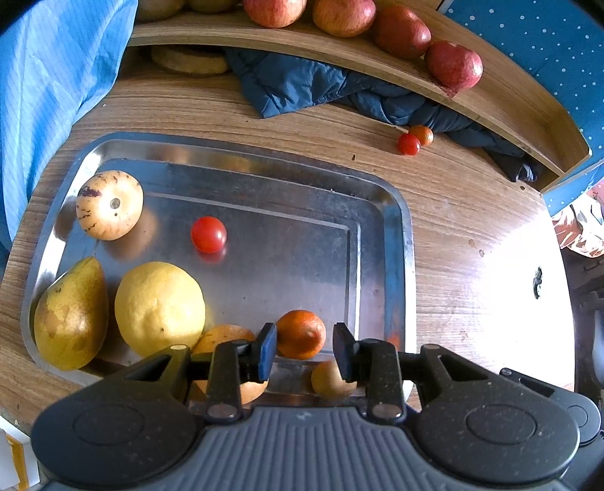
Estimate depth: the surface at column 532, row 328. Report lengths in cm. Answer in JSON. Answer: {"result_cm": 24.7}
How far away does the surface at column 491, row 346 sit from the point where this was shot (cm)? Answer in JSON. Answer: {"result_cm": 22.5}
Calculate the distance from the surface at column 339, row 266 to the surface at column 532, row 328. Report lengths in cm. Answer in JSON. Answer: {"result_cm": 26.1}
